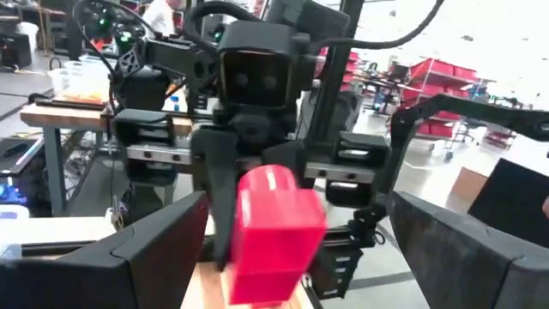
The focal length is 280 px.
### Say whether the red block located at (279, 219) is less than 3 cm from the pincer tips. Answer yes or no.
Yes

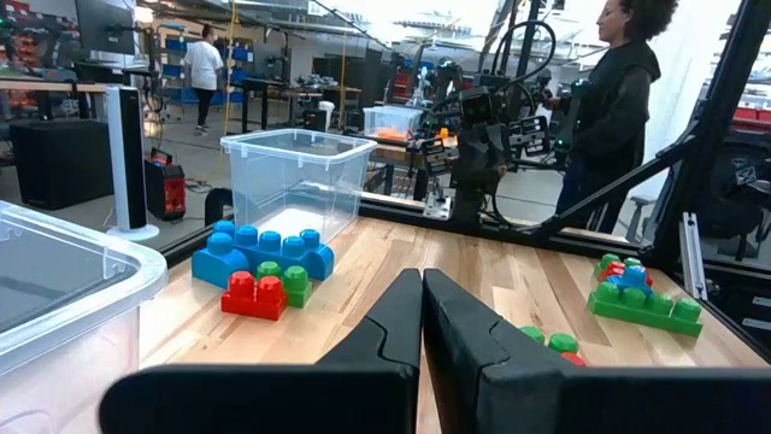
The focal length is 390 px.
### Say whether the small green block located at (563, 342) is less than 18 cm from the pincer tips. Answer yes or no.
No

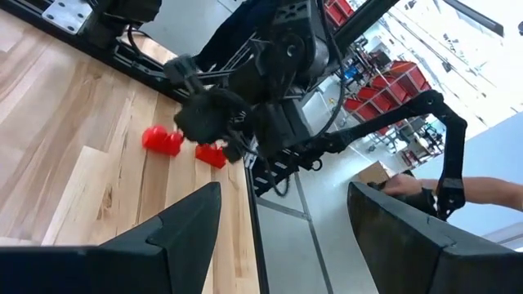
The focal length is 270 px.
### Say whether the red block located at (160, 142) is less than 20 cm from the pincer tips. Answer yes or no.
No

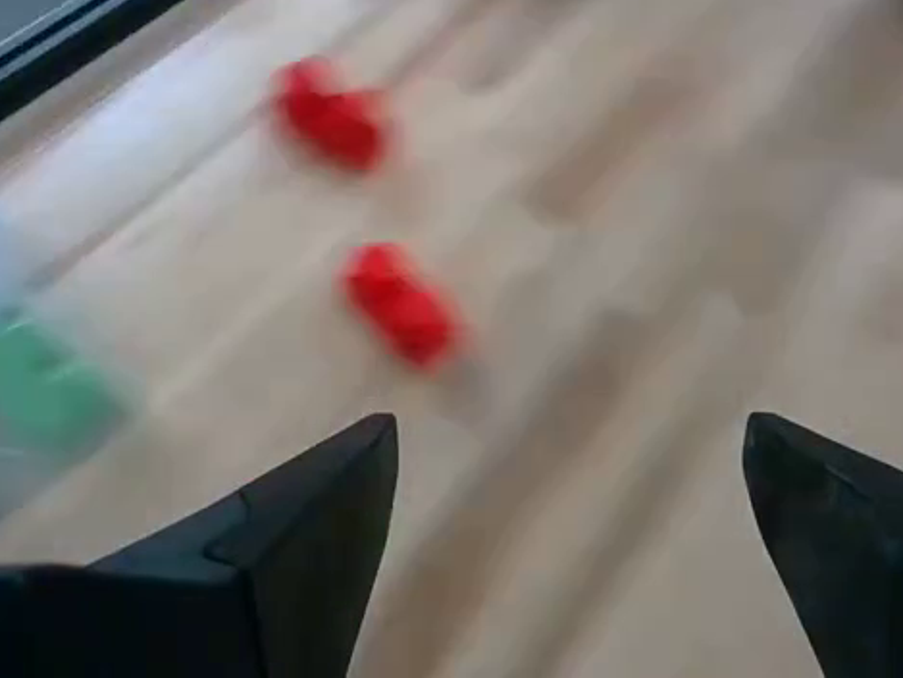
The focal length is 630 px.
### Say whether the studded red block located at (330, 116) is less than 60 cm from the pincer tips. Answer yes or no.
Yes

